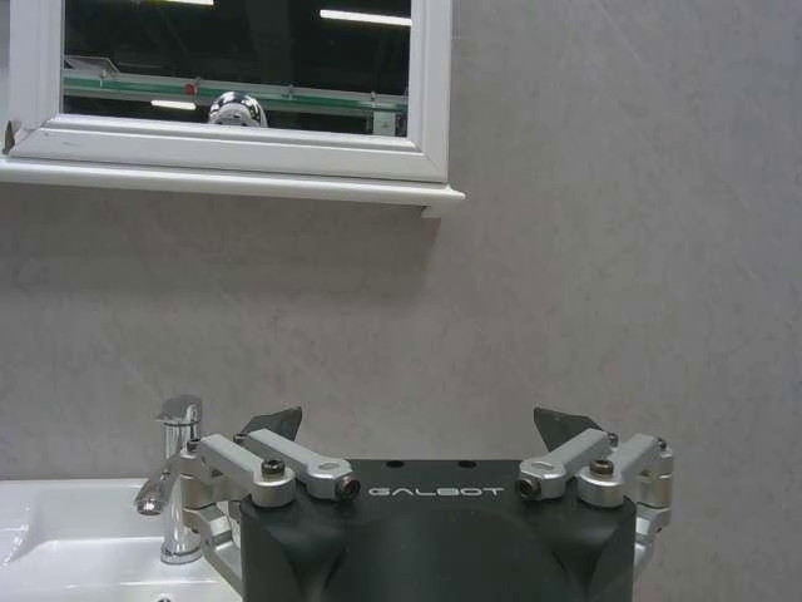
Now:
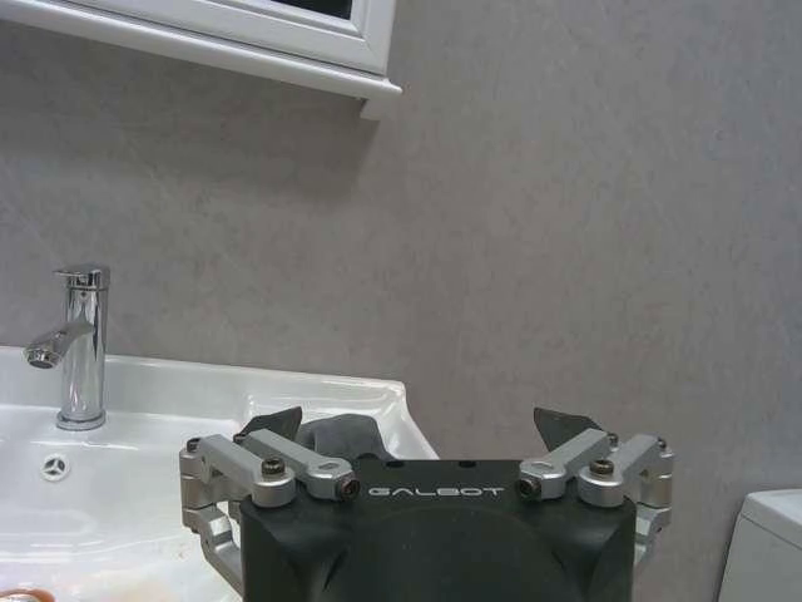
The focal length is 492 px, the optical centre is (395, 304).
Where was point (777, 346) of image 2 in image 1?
out of view
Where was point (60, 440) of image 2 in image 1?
[165, 578]
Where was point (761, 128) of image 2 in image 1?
out of view
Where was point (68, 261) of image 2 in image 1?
[162, 393]
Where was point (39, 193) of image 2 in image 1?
[133, 331]
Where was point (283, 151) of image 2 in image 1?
[351, 261]
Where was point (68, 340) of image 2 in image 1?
[171, 482]
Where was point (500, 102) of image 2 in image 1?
[559, 182]
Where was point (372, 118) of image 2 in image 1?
[433, 216]
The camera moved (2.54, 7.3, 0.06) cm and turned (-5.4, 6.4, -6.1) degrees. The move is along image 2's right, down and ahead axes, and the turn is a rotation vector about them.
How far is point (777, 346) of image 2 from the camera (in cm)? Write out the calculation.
Same point in image 1: out of view, so can't triangulate
Estimated depth: about 88.4 cm
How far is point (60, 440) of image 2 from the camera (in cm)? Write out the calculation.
Same point in image 1: (165, 578)
Lens distortion: small
Corrected for the turn = (165, 578) rotated by (5.4, -6.4, 6.1) degrees = (80, 506)
Shift in y = 506 - 440 = 66 px
Pixels from centre = 506 - 304 = 202 px
Depth = (focal length * move down - pixels from centre * move ahead) / shift = (492 * 7.3 - 202 * 0.06) / 66 = (3591.6 - 12.12) / 66 = 3579.48 / 66 = 54.2 cm
